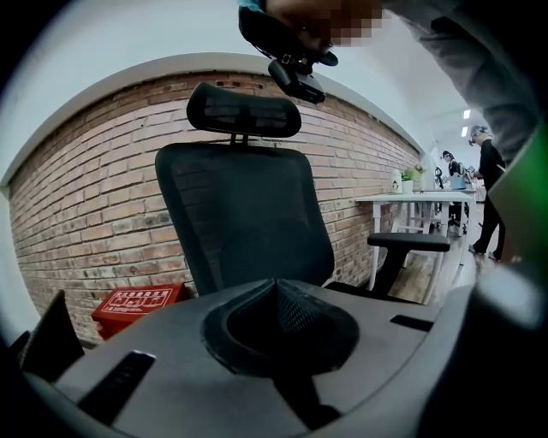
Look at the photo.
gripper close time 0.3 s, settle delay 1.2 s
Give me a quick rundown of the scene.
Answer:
A fisheye view of an indoor room with a black mesh office chair that has a headrest, and someone's blurred hand and a black device near the top. Behind it are a brick wall, a red box with white markings and a white table with a plant. A couple of people are standing in the background on the right.
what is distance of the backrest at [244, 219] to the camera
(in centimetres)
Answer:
34.5
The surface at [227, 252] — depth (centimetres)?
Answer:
30.8
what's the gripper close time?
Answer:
The gripper close time is 0.3 s.
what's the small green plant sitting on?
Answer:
The plant is on the white table by the wall.
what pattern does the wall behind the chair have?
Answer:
brick pattern
